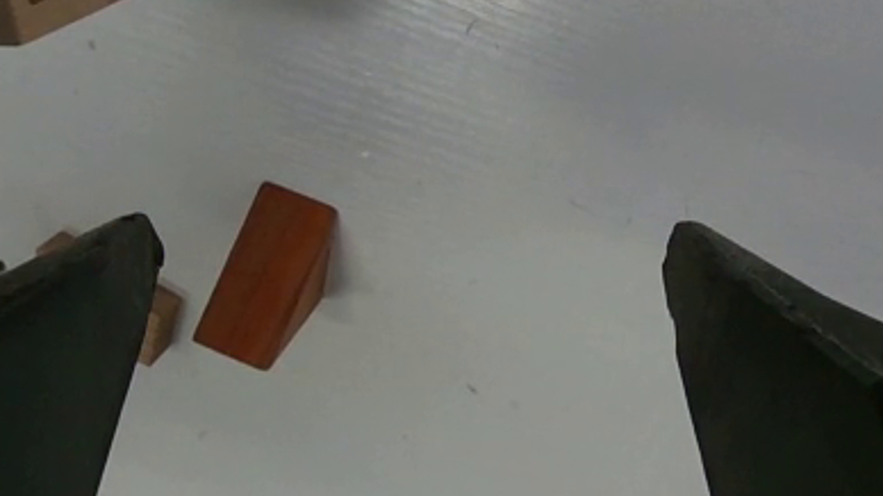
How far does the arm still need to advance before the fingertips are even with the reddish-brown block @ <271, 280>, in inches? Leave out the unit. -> 2.9
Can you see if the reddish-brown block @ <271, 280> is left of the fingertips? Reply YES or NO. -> YES
